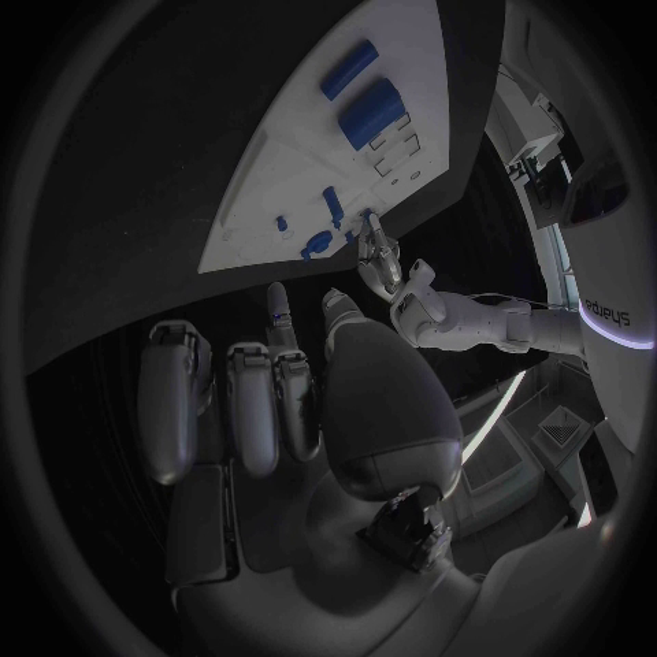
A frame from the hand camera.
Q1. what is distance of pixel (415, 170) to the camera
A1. 264 millimetres.

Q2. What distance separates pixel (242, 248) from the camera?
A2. 275 millimetres.

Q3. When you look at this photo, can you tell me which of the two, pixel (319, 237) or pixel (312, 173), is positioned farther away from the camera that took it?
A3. Pixel (319, 237).

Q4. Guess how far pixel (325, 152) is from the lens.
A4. 175 millimetres.

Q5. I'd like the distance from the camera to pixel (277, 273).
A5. 468 millimetres.

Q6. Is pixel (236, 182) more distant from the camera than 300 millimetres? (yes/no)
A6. No.

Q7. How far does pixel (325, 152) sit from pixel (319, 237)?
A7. 195 millimetres.

